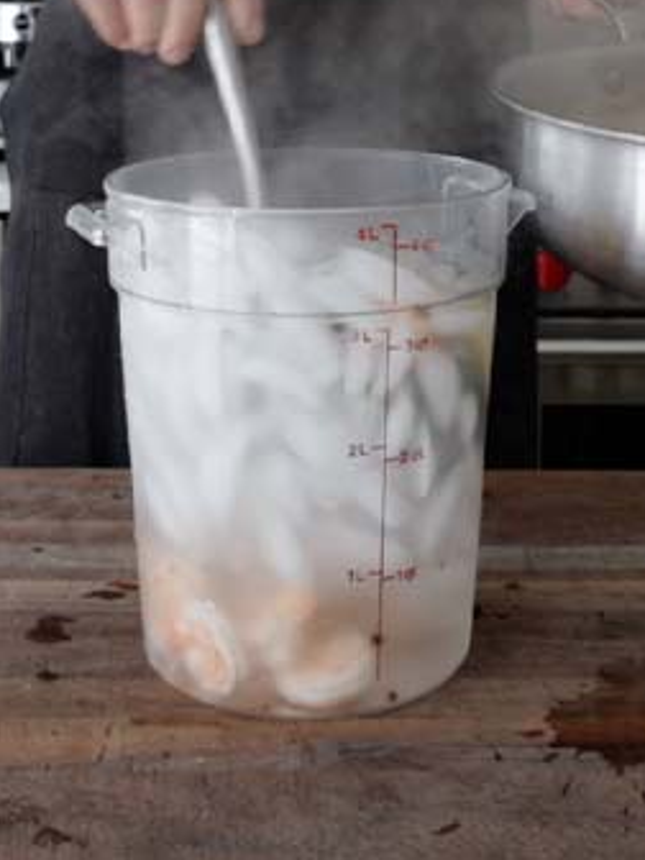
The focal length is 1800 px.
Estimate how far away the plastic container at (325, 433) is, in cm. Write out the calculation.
Endpoints: (297, 147), (297, 715)
Real size ~ 21.0 cm
Apparent size = 715 - 147 = 568 px
Distance from the camera = focal length * real size / apparent size = 1800 * 21.0 / 568 = 66.5 cm
